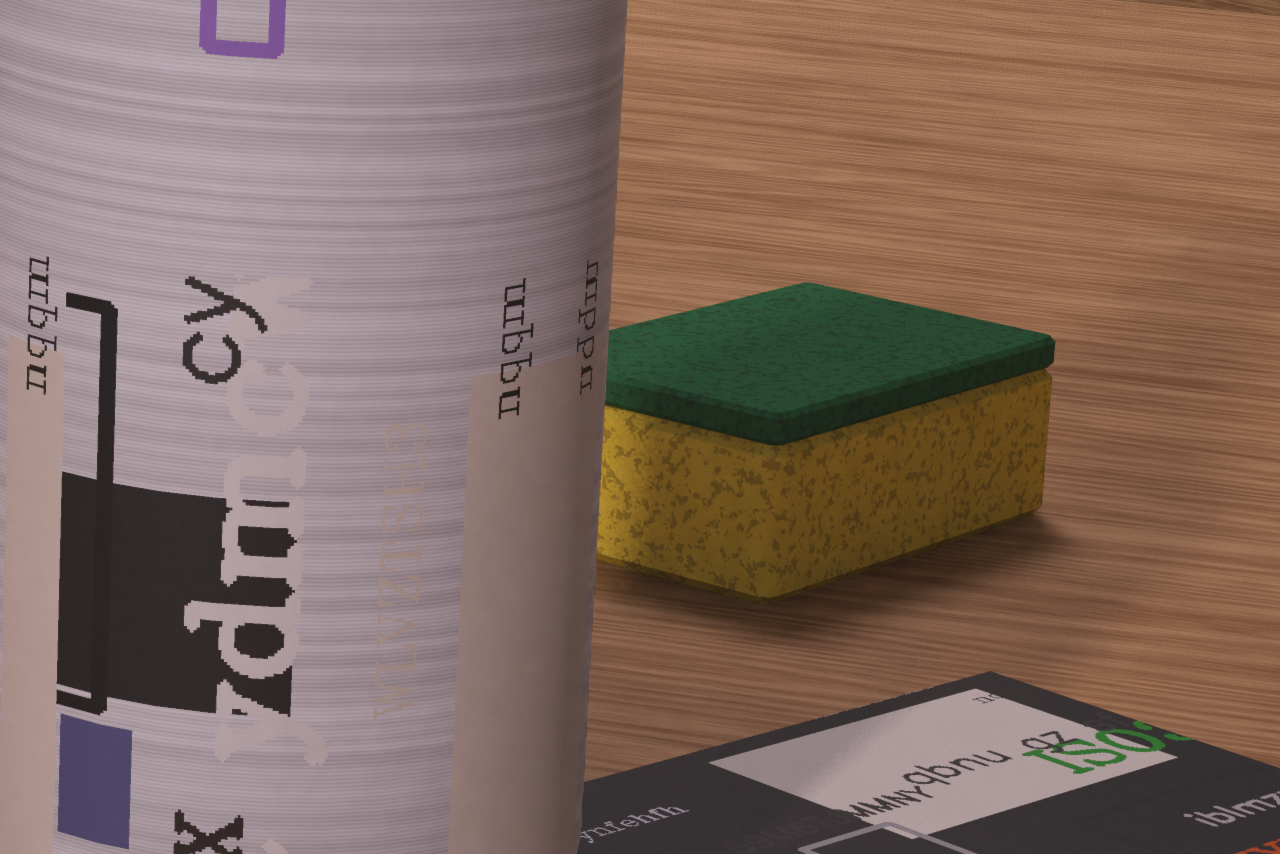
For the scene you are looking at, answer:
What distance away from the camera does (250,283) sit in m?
0.492

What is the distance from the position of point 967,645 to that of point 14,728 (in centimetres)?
28.4

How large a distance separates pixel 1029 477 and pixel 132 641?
0.367 meters

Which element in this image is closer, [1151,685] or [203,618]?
[203,618]

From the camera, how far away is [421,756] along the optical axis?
1.676ft

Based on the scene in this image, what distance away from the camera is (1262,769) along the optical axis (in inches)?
25.49

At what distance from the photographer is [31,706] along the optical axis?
0.515m

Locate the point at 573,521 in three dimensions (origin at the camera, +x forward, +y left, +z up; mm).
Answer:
(523, 8, -11)

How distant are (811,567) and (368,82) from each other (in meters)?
0.318

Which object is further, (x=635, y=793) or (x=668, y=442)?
(x=668, y=442)

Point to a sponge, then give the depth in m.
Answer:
(814, 438), 0.788 m

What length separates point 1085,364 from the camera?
0.977 m

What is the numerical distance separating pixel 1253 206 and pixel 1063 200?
0.050 meters

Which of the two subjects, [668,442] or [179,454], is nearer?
[179,454]

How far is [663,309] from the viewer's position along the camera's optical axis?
100.6 centimetres

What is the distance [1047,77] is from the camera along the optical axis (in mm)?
1330

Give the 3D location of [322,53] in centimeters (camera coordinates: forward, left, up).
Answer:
(48.5, 3.5, 4.1)

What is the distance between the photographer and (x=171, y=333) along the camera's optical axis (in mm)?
494
